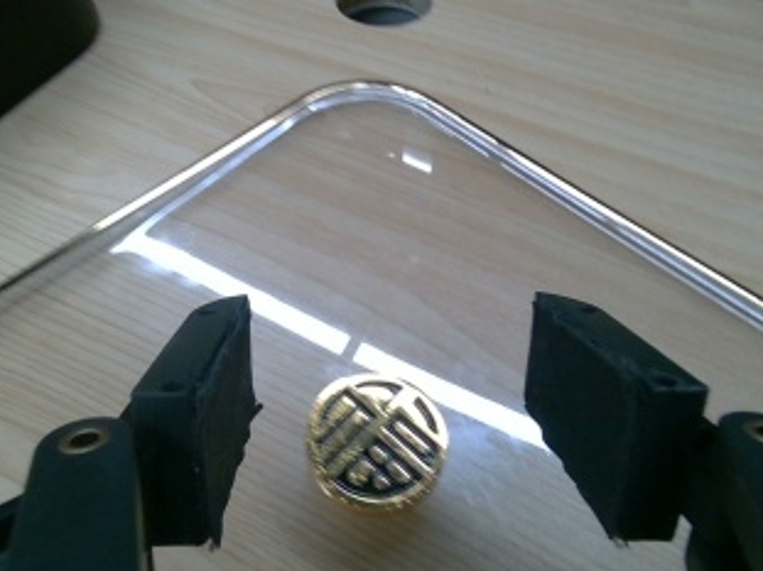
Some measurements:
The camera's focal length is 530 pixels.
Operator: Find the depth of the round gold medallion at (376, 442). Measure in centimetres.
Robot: Roughly 12.9 cm
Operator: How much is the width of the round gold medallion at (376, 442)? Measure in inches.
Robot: Roughly 1.3 in
